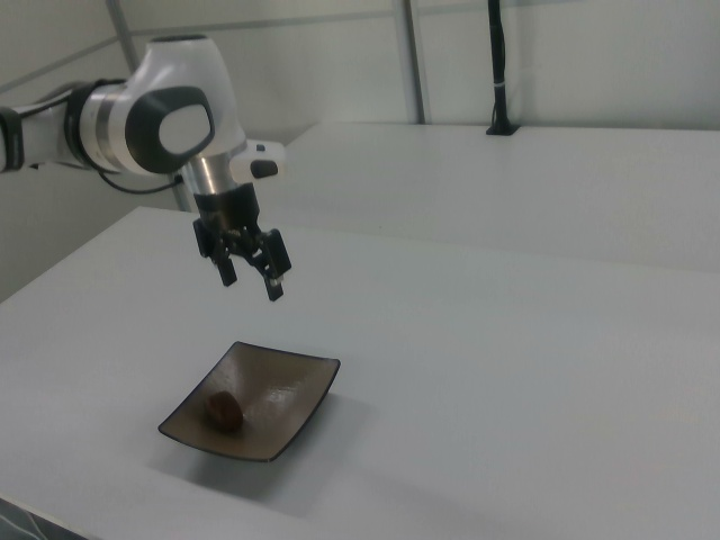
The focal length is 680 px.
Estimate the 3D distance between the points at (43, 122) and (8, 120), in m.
0.043
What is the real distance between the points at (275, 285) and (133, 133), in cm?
28.4
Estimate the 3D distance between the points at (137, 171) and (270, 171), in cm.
16.4
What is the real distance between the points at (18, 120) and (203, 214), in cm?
23.5
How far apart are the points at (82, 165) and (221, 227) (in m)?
0.175
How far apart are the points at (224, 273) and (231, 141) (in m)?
0.222
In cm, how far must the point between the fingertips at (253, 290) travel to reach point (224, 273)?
5.0
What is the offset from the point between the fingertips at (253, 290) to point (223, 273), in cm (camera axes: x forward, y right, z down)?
0.8, -4.4, -2.3
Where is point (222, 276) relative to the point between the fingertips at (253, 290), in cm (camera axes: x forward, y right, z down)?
0.9, -4.6, -2.0
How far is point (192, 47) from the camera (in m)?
0.744
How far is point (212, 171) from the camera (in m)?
0.808
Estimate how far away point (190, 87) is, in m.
0.745
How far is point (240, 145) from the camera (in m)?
0.820
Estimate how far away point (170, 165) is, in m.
0.732
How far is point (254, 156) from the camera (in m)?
0.819
